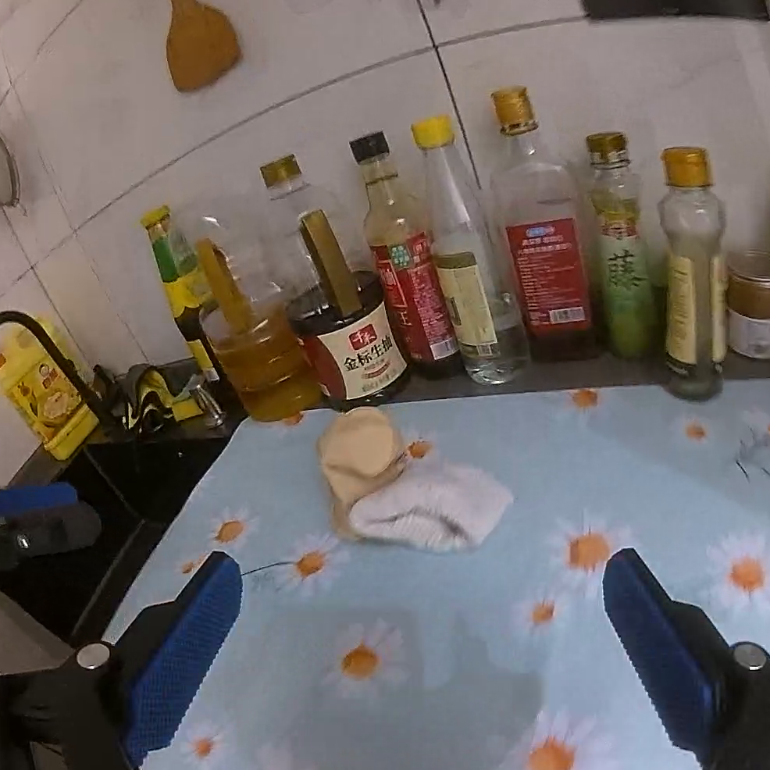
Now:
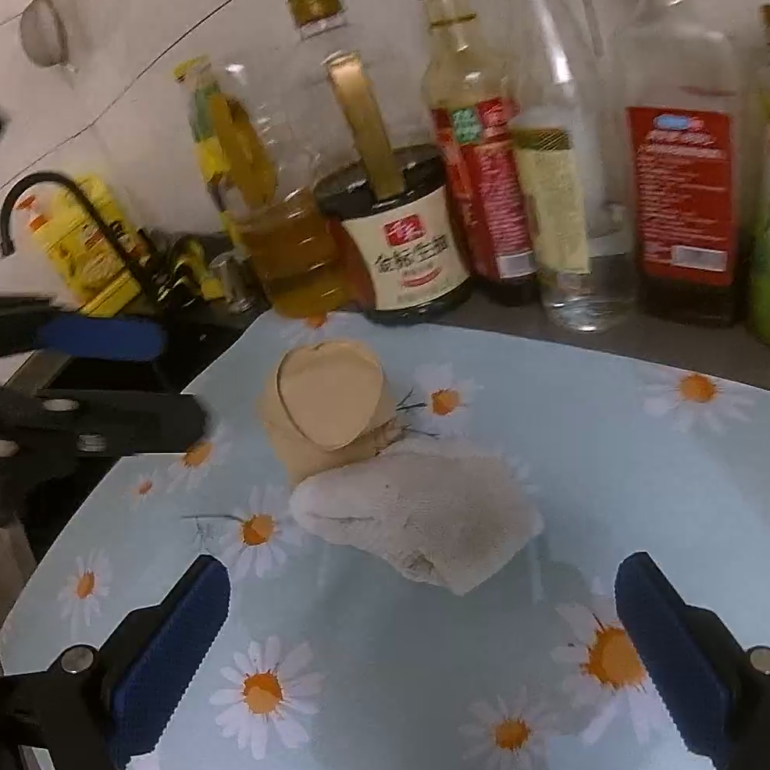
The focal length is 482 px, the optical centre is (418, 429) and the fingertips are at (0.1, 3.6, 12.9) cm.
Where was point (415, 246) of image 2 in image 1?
[372, 347]
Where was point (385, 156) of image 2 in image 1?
[347, 285]
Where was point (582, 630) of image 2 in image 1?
[560, 544]
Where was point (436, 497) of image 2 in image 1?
[450, 487]
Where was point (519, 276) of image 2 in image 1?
[447, 356]
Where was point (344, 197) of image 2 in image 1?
[315, 317]
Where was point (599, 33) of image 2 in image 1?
[479, 172]
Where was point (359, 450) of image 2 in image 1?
[387, 477]
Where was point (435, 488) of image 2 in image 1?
[446, 482]
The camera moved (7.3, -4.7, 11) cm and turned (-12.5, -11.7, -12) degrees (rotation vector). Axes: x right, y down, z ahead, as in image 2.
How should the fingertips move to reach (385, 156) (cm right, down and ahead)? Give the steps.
Match in image 1: (347, 285)
Lens distortion: significant, but it mostly cancels in the depth
Corrected for the turn = (347, 285) rotated by (12.5, 11.7, 12) degrees = (490, 159)
Parallax in x = 490 - 385 = 105 px
Pixels from centre = 490 - 418 = 72 px
Depth = (focal length · move right - pixels from centre · move ahead) / parallax = (482 · 7.3 - 72 · 11) / 105 = (3518.6 - 792) / 105 = 2726.6 / 105 = 26.0 cm
Right of the camera ≈ -2.0 cm
Down from the camera ≈ -16.7 cm
From the fingertips = (right, down, depth) - fingertips = (-2.0, -16.7, 26.0) - (0.1, 3.6, 12.9) = (-2.1, -20.3, 13.1) cm
Is that point where the fingertips would close? no
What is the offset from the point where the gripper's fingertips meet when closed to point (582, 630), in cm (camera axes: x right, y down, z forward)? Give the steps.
Match in image 1: (560, 544)
Lens distortion: too large to triangulate
Depth by eye ≈ 17.6 cm
Right of the camera ≈ 6.7 cm
Down from the camera ≈ 8.2 cm
From the fingertips = (right, down, depth) - fingertips = (6.7, 8.2, 17.6) - (0.1, 3.6, 12.9) = (6.6, 4.6, 4.7) cm
Is that point where the fingertips would close? no
